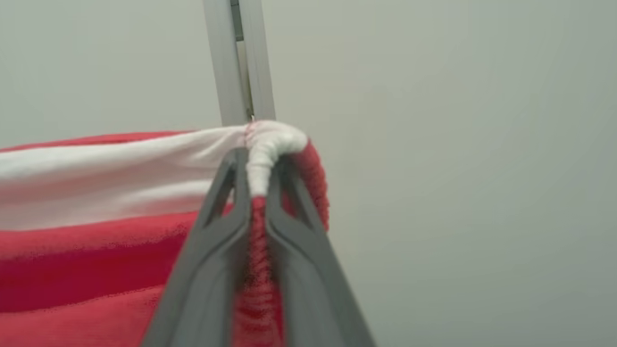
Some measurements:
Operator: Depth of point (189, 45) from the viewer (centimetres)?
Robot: 61.7 cm
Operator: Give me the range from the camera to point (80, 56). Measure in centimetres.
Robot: 63.9 cm
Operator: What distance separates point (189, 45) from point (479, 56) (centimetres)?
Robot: 39.0 cm
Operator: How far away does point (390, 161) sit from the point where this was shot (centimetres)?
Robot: 62.9 cm
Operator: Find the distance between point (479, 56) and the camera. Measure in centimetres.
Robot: 57.9 cm
